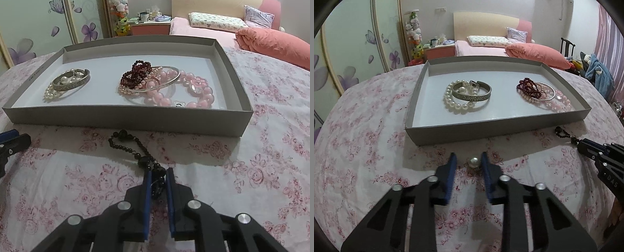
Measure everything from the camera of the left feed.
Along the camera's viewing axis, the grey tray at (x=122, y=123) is 0.153 meters out.
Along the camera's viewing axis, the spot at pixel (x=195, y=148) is 0.143 meters out.
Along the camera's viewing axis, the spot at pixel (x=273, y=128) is 0.152 meters out.
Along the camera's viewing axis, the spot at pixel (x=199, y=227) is 0.061 meters out.
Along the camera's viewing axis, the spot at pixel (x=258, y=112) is 0.170 meters out.
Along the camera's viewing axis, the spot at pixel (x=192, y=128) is 0.146 meters out.
